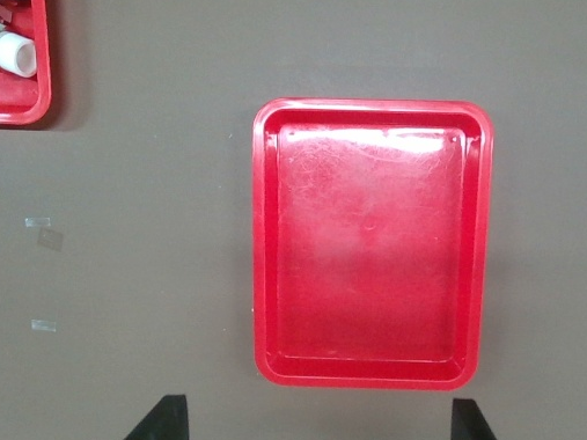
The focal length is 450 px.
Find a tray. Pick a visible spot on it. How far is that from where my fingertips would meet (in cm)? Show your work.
Where the fingertips would meet: at (324, 408), depth ≈ 16.4 cm
Tray: at (372, 188), depth ≈ 52.7 cm
Ahead = object depth - fingertip depth = 52.7 - 16.4 = 36.3 cm
Right of the fingertips ≈ 3.2 cm
Down from the fingertips ≈ -12.6 cm
Distance = √(ahead² + right² + down²) = √(36.3² + 3.2² + (-12.6)²) = 38.6 cm
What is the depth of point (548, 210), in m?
0.528
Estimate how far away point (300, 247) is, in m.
0.539
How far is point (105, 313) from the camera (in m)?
0.559
